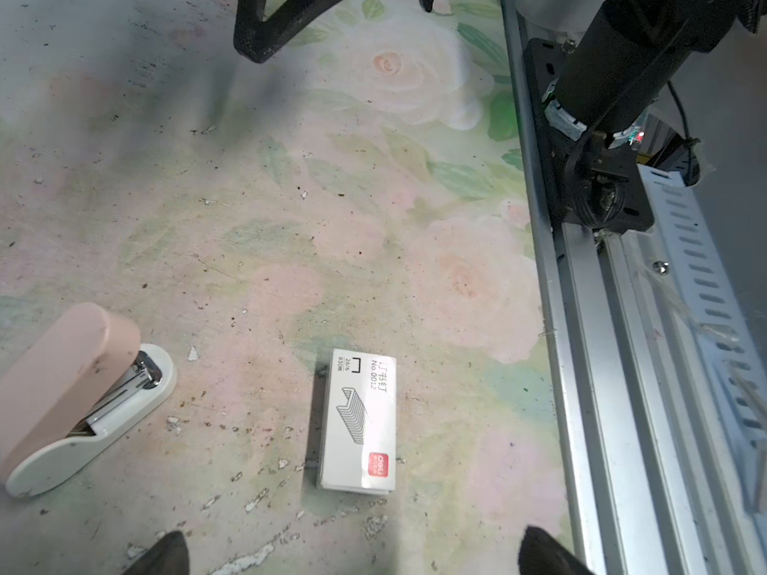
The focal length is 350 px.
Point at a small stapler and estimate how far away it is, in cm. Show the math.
Position in the image: (86, 382)
Edge pixels: (27, 351), (107, 446)
Size in pixels = sqrt((107 - 27)^2 + (446 - 351)^2) = 124 px
Actual size: about 4.4 cm
Depth = focal length * actual size / size in pixels = 350 * 4.4 / 124 = 12.4 cm
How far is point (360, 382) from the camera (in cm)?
15.6
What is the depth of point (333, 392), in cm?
15.3
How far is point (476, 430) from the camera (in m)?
0.173
